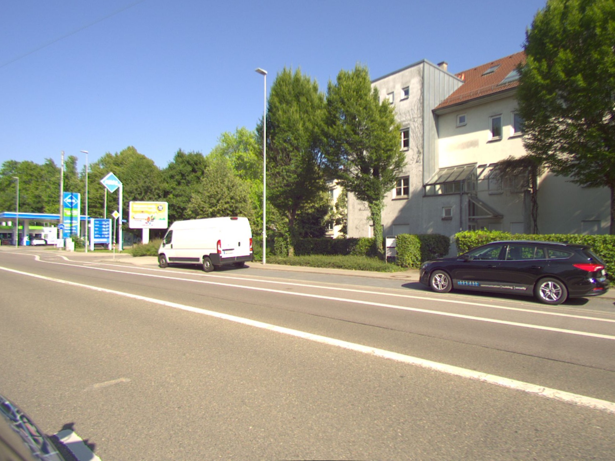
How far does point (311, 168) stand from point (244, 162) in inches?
1469

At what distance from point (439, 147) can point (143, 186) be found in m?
33.4

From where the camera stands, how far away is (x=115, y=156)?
209 ft

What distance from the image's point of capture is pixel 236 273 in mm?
17496

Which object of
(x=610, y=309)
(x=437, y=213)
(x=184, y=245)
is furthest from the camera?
(x=437, y=213)

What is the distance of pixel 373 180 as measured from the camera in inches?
672

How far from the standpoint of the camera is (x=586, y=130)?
11.9 meters

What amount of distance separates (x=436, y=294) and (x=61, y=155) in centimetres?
4708

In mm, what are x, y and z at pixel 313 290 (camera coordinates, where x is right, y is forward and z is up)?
(181, 11370, -1725)

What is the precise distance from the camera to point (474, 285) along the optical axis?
32.3ft

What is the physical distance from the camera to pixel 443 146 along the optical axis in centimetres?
2202

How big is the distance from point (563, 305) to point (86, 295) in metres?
11.5

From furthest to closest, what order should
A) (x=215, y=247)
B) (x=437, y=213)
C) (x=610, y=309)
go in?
(x=437, y=213), (x=215, y=247), (x=610, y=309)

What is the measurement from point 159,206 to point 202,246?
89.4 feet

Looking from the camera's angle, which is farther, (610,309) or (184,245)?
(184,245)

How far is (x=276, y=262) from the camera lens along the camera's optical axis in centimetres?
2066

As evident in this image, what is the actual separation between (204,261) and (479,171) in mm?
14950

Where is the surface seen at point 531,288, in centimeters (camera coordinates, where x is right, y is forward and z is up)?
(540, 901, -136)

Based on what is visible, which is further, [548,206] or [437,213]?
[437,213]

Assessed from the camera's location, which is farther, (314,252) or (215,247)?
(314,252)

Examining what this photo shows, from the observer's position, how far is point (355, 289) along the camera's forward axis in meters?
11.7

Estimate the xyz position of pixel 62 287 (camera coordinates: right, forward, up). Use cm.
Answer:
(-727, 1172, -164)

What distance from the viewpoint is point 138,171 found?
4702 centimetres
